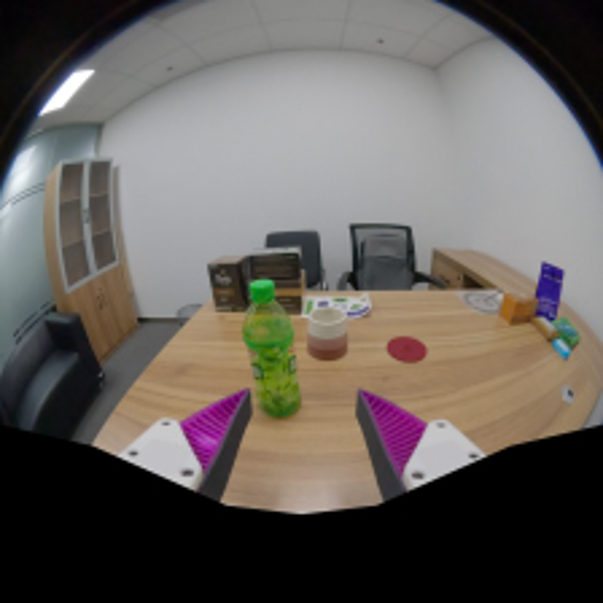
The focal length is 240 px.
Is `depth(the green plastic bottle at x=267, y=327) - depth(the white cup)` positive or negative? negative
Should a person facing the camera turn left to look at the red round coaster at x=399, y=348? yes
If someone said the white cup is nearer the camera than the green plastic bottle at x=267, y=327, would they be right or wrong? wrong
